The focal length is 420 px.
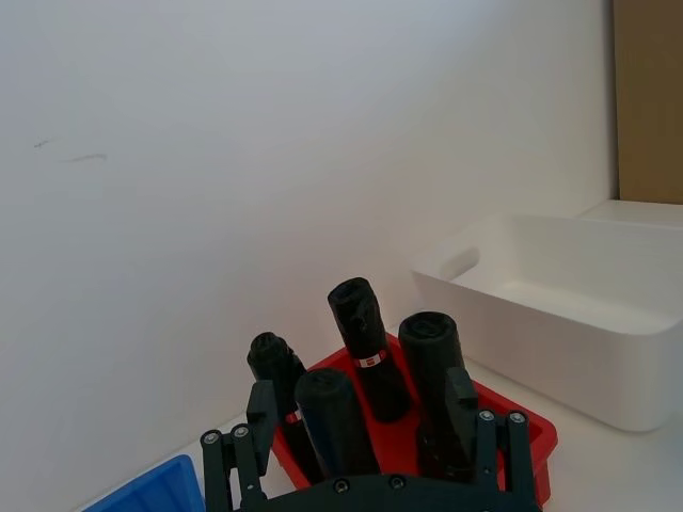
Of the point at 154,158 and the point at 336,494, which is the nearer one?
the point at 336,494

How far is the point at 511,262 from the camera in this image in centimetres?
61.6

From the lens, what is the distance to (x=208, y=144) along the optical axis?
466mm

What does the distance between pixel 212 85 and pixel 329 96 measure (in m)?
0.142

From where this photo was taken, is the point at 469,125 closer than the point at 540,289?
No

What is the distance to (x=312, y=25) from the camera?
49.9 centimetres

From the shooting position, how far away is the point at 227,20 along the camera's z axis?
0.454 metres

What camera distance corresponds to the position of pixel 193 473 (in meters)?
0.375

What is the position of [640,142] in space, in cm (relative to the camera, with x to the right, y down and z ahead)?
(54.1, -19.6, 75.7)

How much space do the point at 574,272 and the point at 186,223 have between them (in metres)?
0.484

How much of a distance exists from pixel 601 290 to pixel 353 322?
1.111ft

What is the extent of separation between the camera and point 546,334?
376mm

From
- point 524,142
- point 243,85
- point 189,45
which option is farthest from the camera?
point 524,142

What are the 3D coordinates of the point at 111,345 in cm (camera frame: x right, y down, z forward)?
(-24.9, 10.2, 44.9)

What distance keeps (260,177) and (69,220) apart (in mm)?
202

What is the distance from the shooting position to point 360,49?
0.534 metres

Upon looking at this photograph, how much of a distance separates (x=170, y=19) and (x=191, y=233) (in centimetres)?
22.2

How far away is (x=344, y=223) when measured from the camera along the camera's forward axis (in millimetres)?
566

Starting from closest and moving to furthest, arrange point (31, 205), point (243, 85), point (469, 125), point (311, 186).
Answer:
point (31, 205), point (243, 85), point (311, 186), point (469, 125)

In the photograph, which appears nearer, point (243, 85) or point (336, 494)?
point (336, 494)

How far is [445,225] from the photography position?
2.144 ft

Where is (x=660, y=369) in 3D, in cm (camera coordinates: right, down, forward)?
(24.4, 9.2, 32.1)

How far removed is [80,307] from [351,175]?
0.348 m
